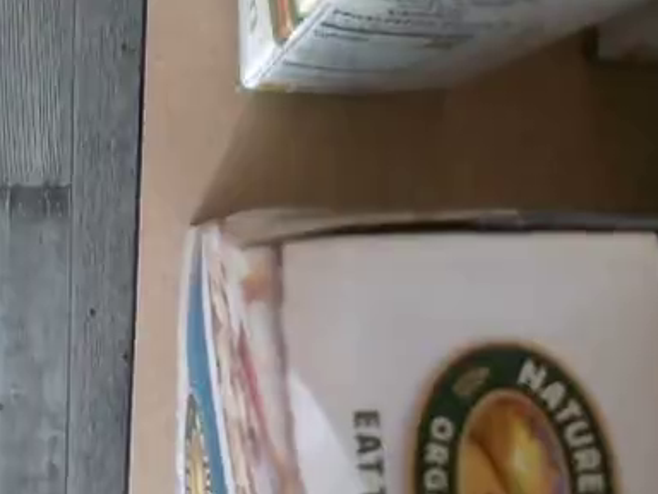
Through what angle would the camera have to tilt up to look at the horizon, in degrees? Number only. 82
